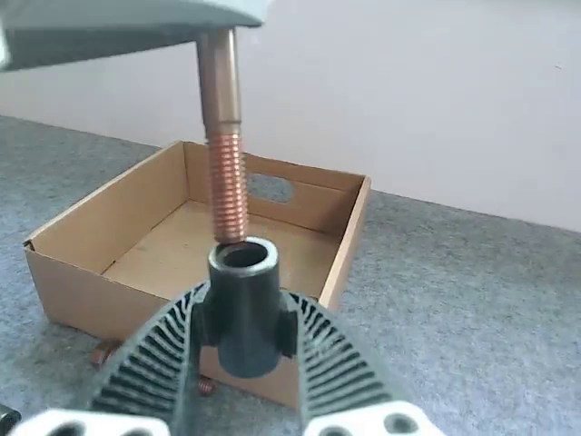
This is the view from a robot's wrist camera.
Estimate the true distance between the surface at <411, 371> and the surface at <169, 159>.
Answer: ~27.6cm
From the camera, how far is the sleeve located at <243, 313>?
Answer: ~10.7cm
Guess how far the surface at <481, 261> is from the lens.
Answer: ~37.3cm
